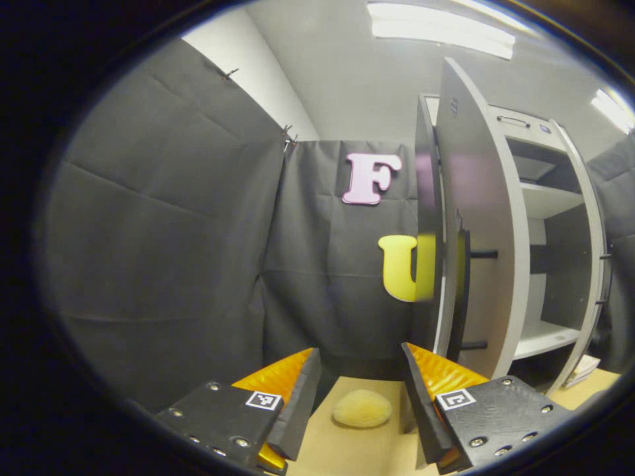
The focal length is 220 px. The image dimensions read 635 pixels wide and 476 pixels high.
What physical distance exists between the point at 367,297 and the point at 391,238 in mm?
286

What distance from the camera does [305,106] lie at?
211.9 cm

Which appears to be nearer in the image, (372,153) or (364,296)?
(364,296)

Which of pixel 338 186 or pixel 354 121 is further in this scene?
pixel 354 121

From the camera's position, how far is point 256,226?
91.8 cm

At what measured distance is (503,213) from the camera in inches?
4.98

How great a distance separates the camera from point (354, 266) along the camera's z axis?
0.84m

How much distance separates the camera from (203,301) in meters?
0.63

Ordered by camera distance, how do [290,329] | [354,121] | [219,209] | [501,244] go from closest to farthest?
[501,244] → [219,209] → [290,329] → [354,121]

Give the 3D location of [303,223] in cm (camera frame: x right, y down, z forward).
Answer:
(-6.2, -7.5, 94.9)

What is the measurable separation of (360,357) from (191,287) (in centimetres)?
72.3

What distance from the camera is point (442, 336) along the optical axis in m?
0.32

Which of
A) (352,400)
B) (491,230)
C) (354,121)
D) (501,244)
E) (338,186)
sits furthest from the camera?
(354,121)

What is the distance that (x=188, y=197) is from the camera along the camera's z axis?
608mm

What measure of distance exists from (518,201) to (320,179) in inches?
37.86

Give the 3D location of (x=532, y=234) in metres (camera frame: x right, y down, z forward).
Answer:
(0.743, -0.019, 0.452)

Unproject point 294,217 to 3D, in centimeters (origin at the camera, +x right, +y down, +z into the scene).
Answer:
(-10.7, -10.8, 96.6)

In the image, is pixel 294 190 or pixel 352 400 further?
pixel 294 190

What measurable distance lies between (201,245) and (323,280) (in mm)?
502

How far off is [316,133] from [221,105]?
2.17m

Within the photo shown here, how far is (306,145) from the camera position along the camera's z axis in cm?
111.2

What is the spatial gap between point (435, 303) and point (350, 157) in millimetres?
916

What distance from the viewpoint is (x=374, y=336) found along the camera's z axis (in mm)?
751
